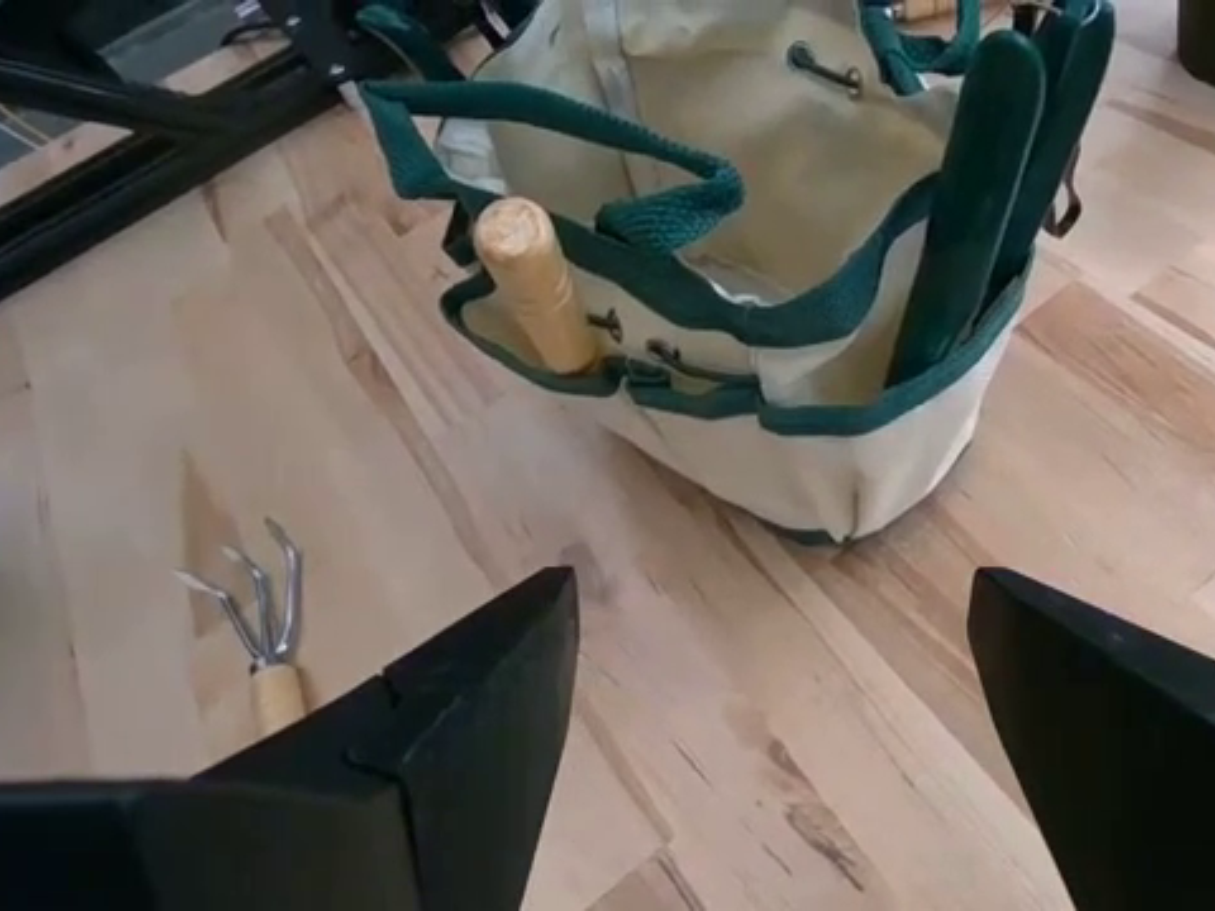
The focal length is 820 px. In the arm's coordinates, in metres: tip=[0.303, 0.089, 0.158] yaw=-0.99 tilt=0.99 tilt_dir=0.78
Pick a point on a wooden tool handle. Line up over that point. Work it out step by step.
Wooden tool handle: pixel (530, 287)
Spot straight below the gripper: (910, 828)
Error right in the picture ≈ -0.063 m
Error up in the picture ≈ 0.096 m
Picture right, in the arm's axes = (cos(yaw), sin(yaw)) = (cos(-0.99), sin(-0.99)) = (0.549, -0.836)
Picture up, in the arm's axes = (-sin(yaw), cos(yaw)) = (0.836, 0.549)
Move = error right × picture right + error up × picture up = -0.063 × (0.549, -0.836) + 0.096 × (0.836, 0.549) = (0.046, 0.105) m
Target = tip + move = (0.303, 0.089) + (0.046, 0.105) = (0.349, 0.194) m
Distance to move = √(0.046² + 0.105²) = 0.115 m
Lined up before the move (within 0.02 m)? 0.115 ≥ 0.02, so no
